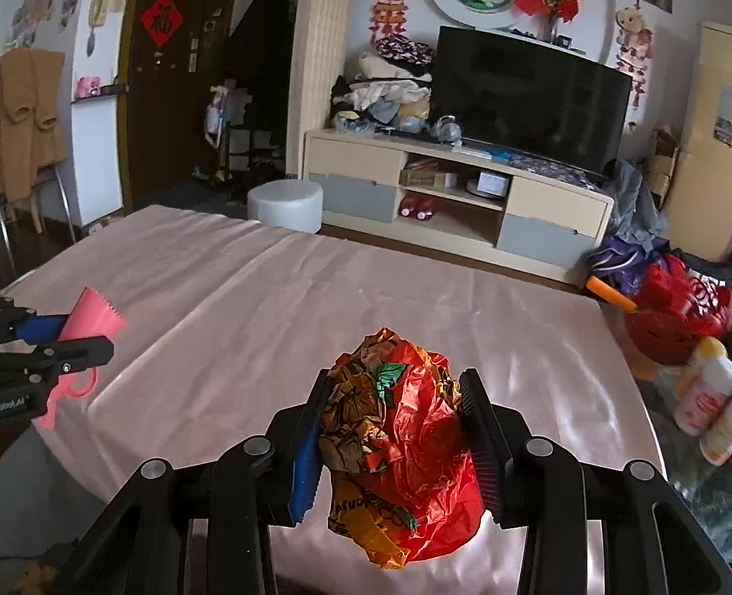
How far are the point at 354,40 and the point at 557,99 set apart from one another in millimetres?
1201

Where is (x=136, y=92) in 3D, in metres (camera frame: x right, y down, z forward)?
(-1.438, -1.232, 1.583)

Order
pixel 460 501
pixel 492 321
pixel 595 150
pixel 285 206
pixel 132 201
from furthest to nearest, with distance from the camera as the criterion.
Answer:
1. pixel 132 201
2. pixel 595 150
3. pixel 285 206
4. pixel 492 321
5. pixel 460 501

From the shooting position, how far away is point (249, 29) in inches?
65.92

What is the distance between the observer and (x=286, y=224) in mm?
1396

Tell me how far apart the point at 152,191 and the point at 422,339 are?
2.343m

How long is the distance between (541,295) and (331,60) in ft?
5.497

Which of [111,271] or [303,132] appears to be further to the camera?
[303,132]

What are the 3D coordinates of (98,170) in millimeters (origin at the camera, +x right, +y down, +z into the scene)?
(-1411, -646, 1395)

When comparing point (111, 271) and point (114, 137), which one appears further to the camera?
point (114, 137)

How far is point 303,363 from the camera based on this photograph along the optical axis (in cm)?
38.8

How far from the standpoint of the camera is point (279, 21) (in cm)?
164.9

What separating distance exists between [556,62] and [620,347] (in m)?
1.703

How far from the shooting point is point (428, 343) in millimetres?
439

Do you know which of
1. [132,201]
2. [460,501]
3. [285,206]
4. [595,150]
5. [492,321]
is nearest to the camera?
[460,501]

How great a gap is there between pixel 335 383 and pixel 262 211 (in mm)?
1352

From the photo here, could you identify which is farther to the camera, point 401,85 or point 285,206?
point 401,85

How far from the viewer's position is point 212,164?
7.261 ft

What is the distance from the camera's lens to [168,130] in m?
1.992

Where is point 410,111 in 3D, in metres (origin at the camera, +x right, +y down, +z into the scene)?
(0.214, -0.945, 1.639)

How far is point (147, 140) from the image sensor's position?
1.849m

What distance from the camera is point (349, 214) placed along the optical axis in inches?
67.63

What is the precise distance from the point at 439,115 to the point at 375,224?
682mm
